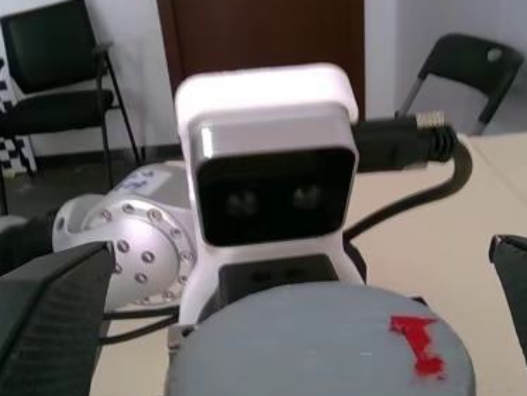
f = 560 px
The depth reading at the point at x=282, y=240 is 0.164m.
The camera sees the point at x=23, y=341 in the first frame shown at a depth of 0.066m.
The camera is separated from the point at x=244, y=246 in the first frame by 0.164m.
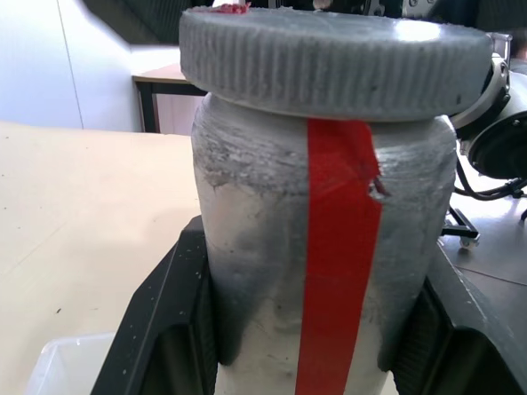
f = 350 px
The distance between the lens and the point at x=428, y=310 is 0.061m.
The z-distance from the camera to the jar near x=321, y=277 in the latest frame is 0.057m.
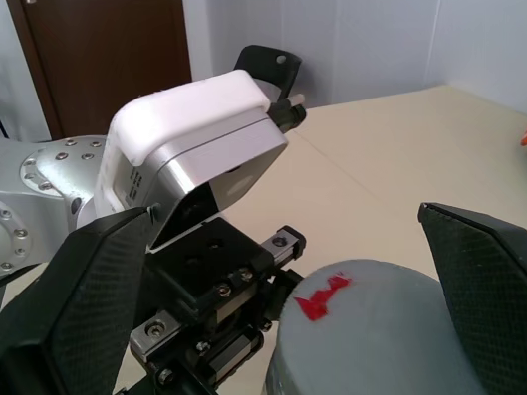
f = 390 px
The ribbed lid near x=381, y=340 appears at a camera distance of 0.088m.
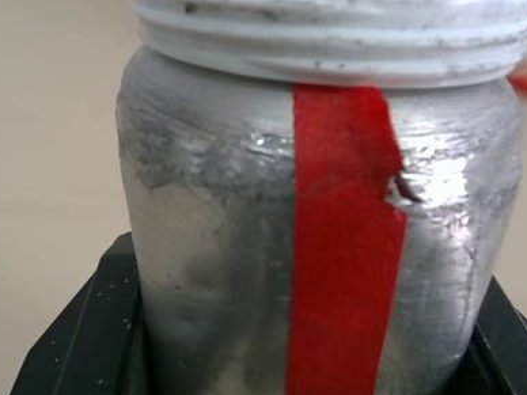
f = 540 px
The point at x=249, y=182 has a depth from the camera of 0.054m.
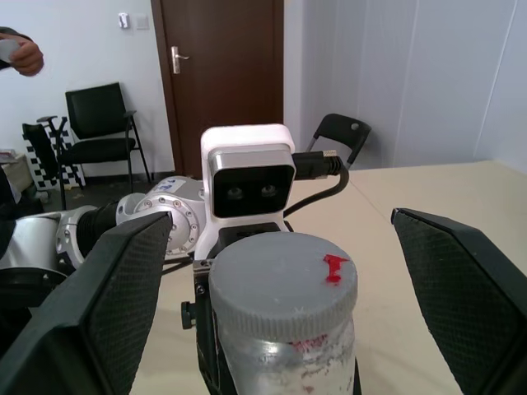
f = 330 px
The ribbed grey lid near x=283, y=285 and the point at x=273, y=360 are 0.019m apart.
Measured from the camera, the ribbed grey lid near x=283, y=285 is 0.086m away.
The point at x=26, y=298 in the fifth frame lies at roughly 0.263m from the camera.
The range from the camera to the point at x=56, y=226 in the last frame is 0.281m.
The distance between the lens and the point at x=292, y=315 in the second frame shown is 0.060m.
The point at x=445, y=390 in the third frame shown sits 0.080m from the camera.
